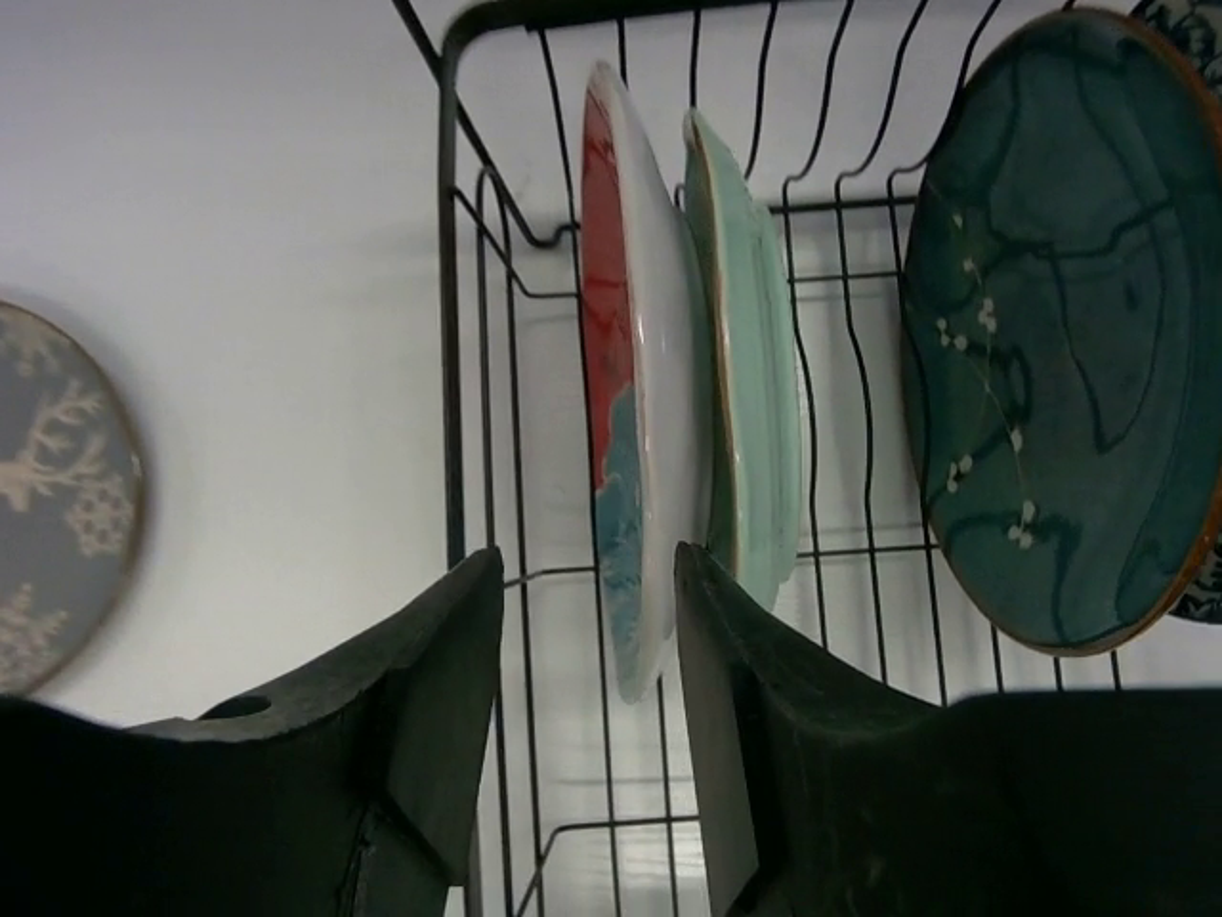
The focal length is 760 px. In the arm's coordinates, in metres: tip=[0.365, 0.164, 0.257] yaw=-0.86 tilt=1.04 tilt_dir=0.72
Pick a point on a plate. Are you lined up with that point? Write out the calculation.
Plate: at (69, 459)
Going straight down, the gripper lands at: (620, 577)
Error right in the image ≈ -0.271 m
Error up in the image ≈ 0.061 m
Image right, in the arm's axes = (cos(yaw), sin(yaw)) = (cos(-0.86), sin(-0.86)) = (0.652, -0.758)
Image up, in the arm's axes = (-sin(yaw), cos(yaw)) = (0.758, 0.652)
Move = error right · image right + error up · image up = -0.271 · (0.652, -0.758) + 0.061 · (0.758, 0.652) = (-0.130, 0.245) m
Target = tip + move = (0.365, 0.164) + (-0.130, 0.245) = (0.235, 0.409) m
Length of the move = √((-0.130)² + 0.245²) = 0.277 m
Lined up (within 0.02 m)? 0.277 ≥ 0.02, so no
